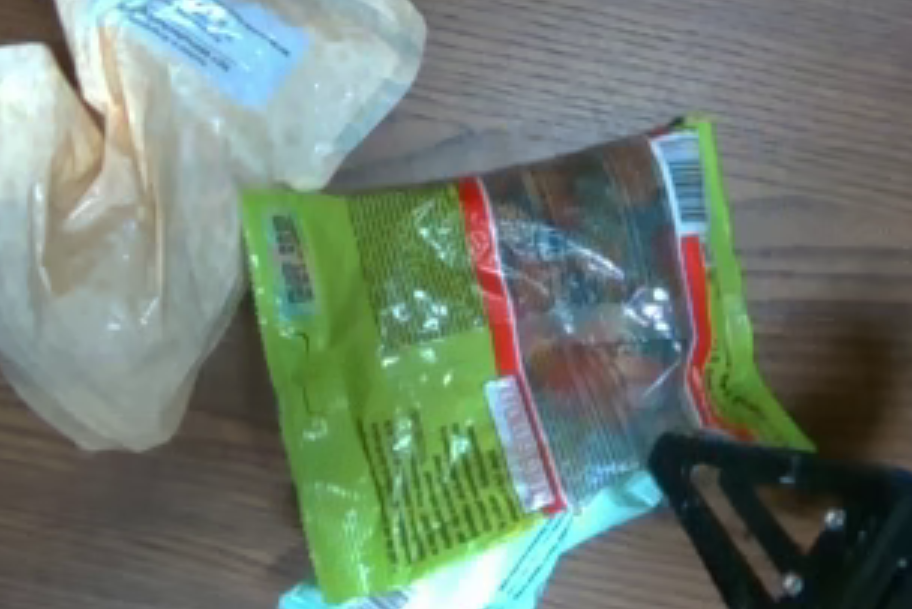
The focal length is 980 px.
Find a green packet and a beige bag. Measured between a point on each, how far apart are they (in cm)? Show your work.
Green packet: pixel (508, 325), depth ≈ 34.2 cm
Beige bag: pixel (247, 43), depth ≈ 31.5 cm
Gap across the image ≈ 12.7 cm
Depth gap = 34.2 − 31.5 = 2.7 cm
Straight-line distance = √(gap across the image² + depth gap²) = √(12.7² + 2.7²) = 13.0 cm
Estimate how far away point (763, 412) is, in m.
0.358
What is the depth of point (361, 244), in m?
0.343
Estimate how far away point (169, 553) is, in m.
0.375
